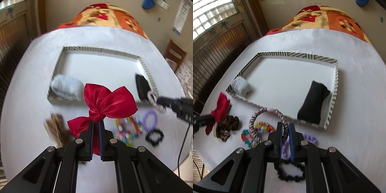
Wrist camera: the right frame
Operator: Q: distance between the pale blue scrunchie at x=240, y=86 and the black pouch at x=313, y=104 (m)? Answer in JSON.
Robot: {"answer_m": 0.222}
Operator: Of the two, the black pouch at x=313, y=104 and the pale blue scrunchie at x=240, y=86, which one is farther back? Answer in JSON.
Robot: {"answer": "pale blue scrunchie"}
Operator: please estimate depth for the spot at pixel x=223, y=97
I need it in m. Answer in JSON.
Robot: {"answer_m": 0.152}
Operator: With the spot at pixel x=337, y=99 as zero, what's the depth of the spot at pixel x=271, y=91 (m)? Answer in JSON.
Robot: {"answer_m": 0.049}
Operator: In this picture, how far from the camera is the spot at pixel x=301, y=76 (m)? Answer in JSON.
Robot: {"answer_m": 0.281}
